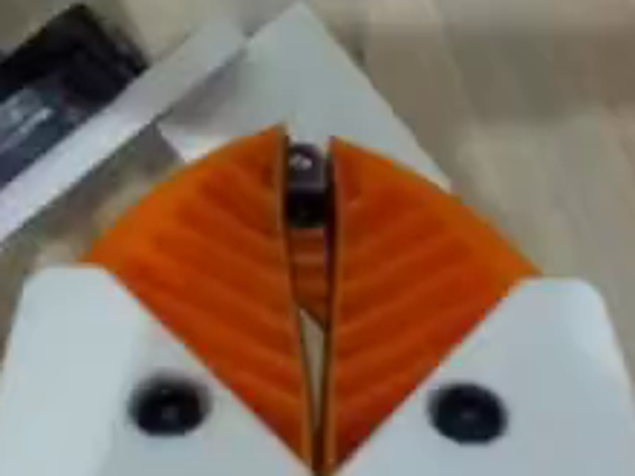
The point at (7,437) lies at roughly 11.9 cm from the camera.
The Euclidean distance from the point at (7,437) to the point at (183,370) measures 2.1 cm.
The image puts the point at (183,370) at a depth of 12.7 cm.
